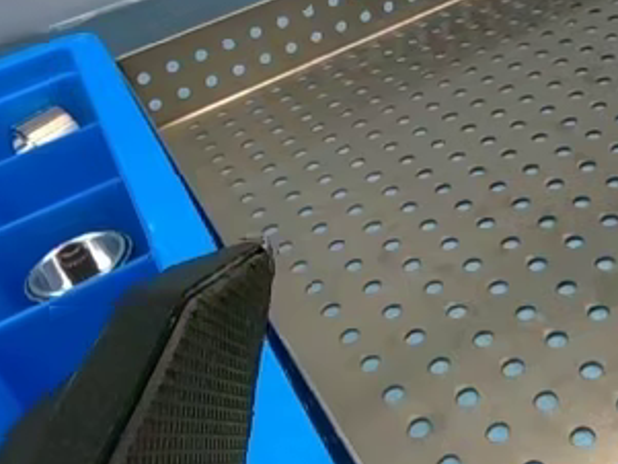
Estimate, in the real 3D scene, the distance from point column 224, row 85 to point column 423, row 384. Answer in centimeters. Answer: 23.3 cm
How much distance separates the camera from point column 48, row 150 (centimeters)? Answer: Its depth is about 32.1 cm.
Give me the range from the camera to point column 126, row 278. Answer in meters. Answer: Around 0.244 m.
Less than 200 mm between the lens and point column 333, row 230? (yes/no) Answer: No
